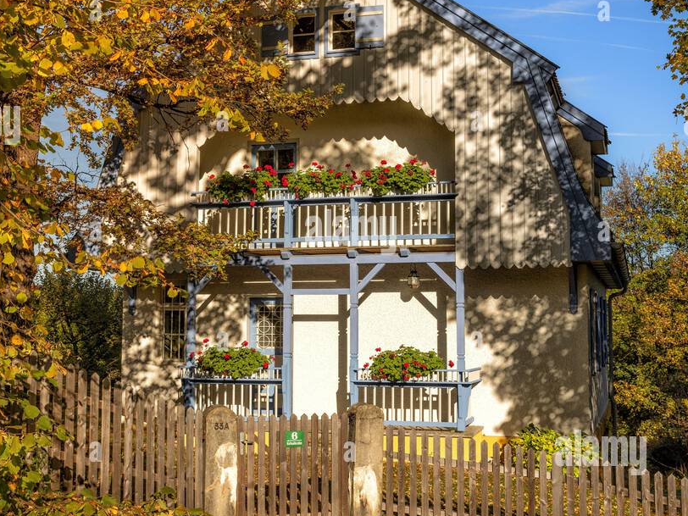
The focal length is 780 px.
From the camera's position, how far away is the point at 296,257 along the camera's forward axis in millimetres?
17185

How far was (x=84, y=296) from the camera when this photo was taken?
25432 mm

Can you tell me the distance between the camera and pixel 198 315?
62.0 ft

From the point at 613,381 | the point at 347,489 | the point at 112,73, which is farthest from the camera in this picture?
the point at 613,381

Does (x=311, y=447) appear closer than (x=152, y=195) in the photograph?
Yes

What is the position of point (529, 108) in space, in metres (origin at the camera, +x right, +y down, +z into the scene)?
(3.85, -3.10, 16.11)

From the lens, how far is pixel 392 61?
56.2 ft

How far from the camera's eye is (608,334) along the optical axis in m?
24.7

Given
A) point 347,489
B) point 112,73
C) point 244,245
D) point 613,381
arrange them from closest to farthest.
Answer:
point 347,489 < point 112,73 < point 244,245 < point 613,381

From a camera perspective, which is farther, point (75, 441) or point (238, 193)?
point (238, 193)

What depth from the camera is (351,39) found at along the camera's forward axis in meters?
17.7

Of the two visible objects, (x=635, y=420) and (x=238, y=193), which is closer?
(x=238, y=193)

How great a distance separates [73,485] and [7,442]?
6.68 m

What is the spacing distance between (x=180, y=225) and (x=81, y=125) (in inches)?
365

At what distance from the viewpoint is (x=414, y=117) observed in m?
18.1

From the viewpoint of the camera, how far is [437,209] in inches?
659

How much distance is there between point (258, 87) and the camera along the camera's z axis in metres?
14.3

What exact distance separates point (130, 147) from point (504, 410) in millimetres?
9877

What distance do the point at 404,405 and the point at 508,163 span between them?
17.9 ft

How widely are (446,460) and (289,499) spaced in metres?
2.19

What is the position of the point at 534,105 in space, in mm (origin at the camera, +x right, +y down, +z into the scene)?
(3901, -3123, 15972)

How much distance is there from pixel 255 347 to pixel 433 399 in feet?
15.9

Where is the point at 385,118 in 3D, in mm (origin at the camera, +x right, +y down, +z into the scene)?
(985, -3271, 18275)
